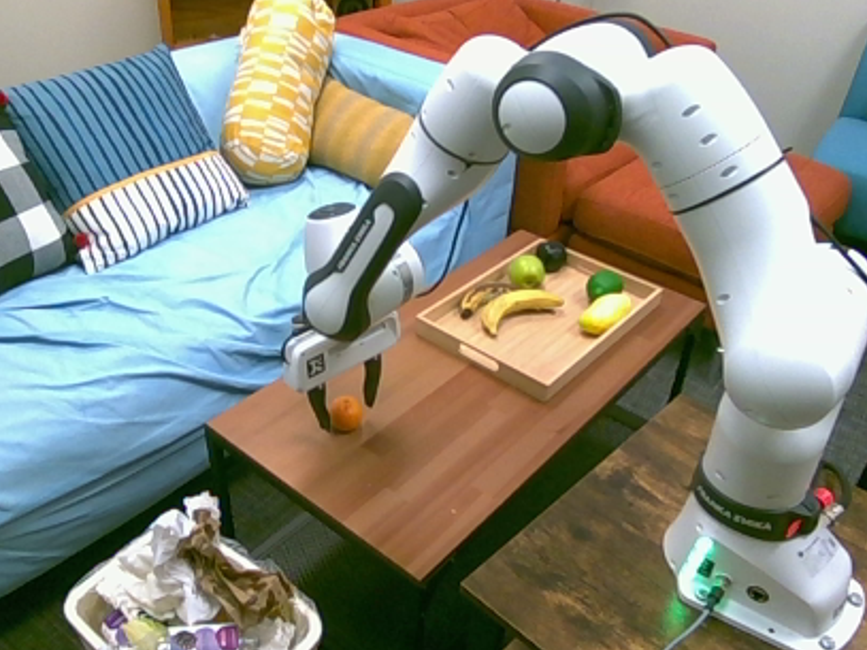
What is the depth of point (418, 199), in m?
0.95
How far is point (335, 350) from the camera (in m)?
1.24
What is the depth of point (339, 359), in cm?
124.5
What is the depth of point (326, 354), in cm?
122.9
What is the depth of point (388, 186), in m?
0.96
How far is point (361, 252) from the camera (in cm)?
100.4
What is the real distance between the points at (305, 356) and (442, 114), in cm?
42.8
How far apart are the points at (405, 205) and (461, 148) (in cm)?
8.8
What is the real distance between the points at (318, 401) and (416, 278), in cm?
26.4
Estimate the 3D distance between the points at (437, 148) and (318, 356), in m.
0.40
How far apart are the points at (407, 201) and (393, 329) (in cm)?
37.6
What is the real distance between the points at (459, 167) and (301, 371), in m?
0.41
